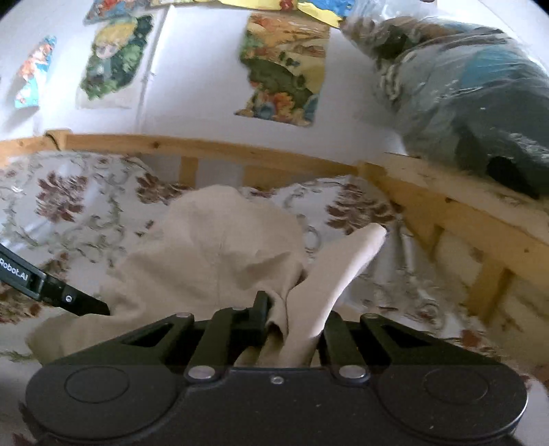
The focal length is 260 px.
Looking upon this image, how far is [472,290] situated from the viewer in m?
0.314

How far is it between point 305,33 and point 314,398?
904 mm

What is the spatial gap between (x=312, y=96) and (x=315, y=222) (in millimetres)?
452

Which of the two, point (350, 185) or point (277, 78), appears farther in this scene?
point (277, 78)

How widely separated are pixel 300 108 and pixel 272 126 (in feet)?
0.343

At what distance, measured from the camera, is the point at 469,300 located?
31.6 centimetres

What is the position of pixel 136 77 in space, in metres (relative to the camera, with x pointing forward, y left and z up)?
(0.633, 0.470, 0.528)

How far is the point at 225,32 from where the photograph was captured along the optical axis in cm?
61.1

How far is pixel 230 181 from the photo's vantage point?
2.397 ft

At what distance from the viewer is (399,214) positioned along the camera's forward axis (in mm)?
546

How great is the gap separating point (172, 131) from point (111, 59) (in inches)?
15.83

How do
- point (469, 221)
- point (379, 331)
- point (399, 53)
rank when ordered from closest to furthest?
point (379, 331) → point (469, 221) → point (399, 53)

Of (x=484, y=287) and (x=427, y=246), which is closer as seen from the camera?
(x=484, y=287)

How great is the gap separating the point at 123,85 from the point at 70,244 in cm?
59.3

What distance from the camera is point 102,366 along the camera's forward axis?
50 millimetres

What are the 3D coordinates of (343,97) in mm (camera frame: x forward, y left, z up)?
(712, -210, 444)

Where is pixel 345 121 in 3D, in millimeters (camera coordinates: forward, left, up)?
(740, -216, 366)

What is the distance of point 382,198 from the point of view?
0.579 meters

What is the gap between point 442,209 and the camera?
0.416m

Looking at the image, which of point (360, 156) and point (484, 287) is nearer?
point (484, 287)

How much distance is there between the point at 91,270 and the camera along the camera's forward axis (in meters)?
0.347

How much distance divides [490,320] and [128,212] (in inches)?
29.94

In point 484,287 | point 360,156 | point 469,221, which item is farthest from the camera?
point 360,156
